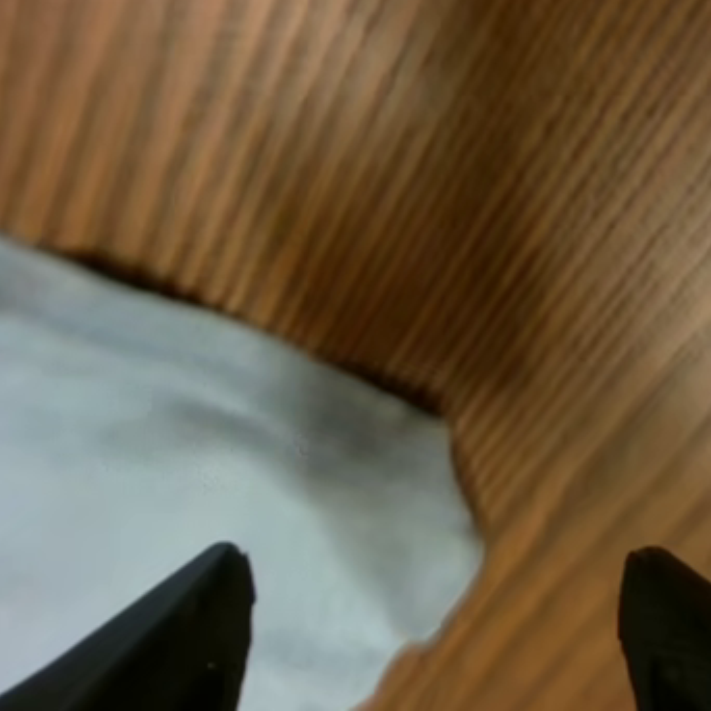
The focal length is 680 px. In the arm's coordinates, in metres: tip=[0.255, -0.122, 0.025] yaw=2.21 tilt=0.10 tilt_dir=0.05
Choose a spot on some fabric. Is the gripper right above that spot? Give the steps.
Fabric: at (46, 431)
Spot straight below the gripper: (445, 430)
Gap right in the image: about -0.079 m
Gap up in the image: about -0.005 m
Image right, in the arm's axes = (cos(yaw), sin(yaw)) = (cos(2.21), sin(2.21)) = (-0.597, 0.803)
Image up, in the arm's axes = (-sin(yaw), cos(yaw)) = (-0.803, -0.597)
Move = gap right * image right + gap up * image up = -0.079 * (-0.597, 0.803) + (-0.005) * (-0.803, -0.597) = (0.051, -0.060) m
Goal = tip + move = (0.255, -0.122) + (0.051, -0.060) = (0.306, -0.182) m
Distance to move = sqrt(0.051^2 + (-0.060)^2) = 0.079 m
Lined up (within 0.02 m)? 0.079 >= 0.02, so no
